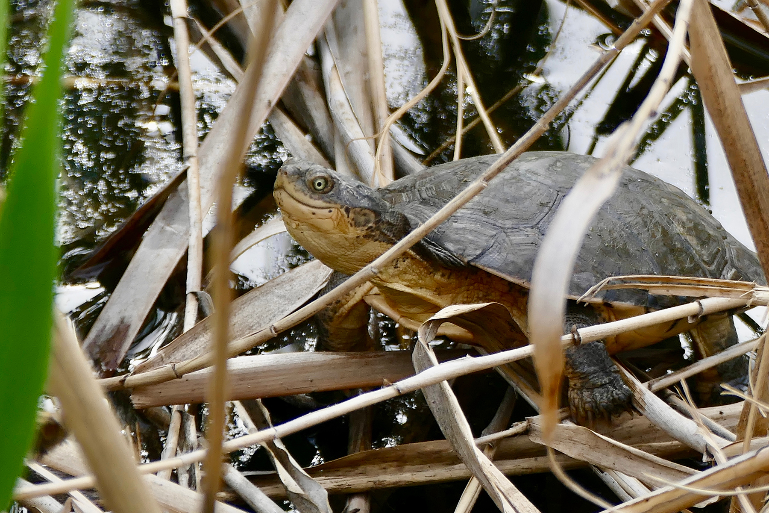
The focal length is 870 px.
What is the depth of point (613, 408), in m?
0.374
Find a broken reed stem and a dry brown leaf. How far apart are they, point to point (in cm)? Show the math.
Broken reed stem: at (412, 384), depth ≈ 28.8 cm
Dry brown leaf: at (248, 312), depth ≈ 41.9 cm
Difference in the image plane ≈ 7.7 cm
Depth difference = 41.9 − 28.8 = 13.1 cm
Straight-line distance = √(difference in the image plane² + depth difference²) = √(7.7² + 13.1²) = 15.2 cm
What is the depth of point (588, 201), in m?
0.194
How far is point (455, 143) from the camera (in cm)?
55.8
